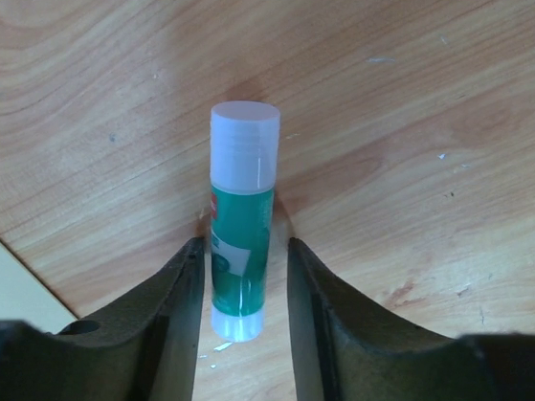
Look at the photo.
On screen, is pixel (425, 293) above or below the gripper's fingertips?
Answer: below
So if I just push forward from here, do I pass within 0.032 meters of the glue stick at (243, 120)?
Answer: no
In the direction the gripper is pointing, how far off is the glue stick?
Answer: 0.006 meters
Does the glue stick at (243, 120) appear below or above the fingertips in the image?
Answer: above
